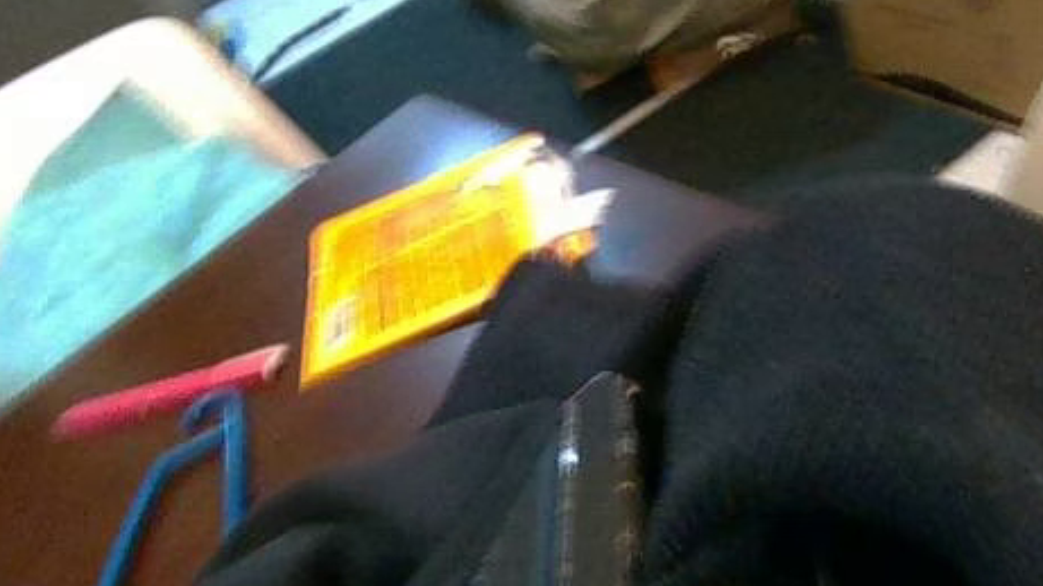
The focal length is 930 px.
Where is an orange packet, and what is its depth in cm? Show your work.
Location: (428, 254)
Edge pixels: (307, 310), (575, 190)
Apparent size = sqrt((575 - 307)**2 + (310 - 190)**2) = 294 px
True size ~ 15.1 cm
Distance = focal length * true size / apparent size = 930 * 15.1 / 294 = 47.8 cm
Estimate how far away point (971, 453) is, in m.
0.068
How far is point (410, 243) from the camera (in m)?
0.477
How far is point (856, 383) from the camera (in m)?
0.074
